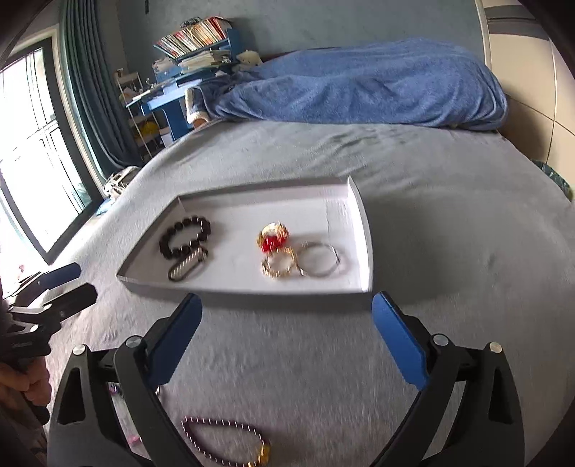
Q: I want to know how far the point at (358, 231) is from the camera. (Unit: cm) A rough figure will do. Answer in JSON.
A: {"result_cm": 24}
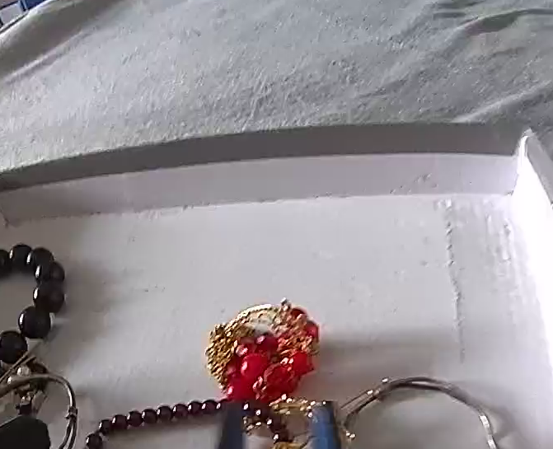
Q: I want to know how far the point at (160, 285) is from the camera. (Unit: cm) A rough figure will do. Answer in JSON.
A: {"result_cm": 21}
